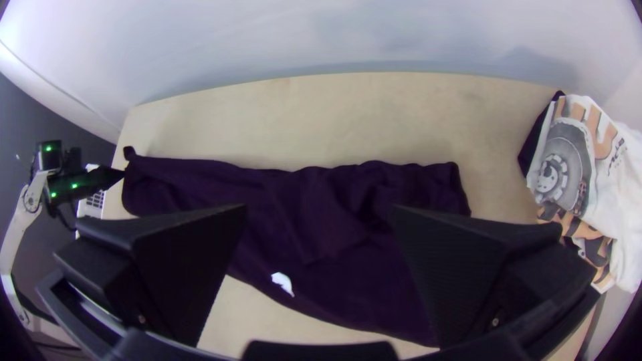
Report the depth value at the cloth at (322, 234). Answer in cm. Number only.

24.1

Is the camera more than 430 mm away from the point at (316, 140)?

No

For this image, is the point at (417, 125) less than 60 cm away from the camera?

Yes

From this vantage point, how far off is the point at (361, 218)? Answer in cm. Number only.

23.5

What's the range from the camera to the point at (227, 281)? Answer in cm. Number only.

28.1

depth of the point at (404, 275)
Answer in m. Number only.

0.205

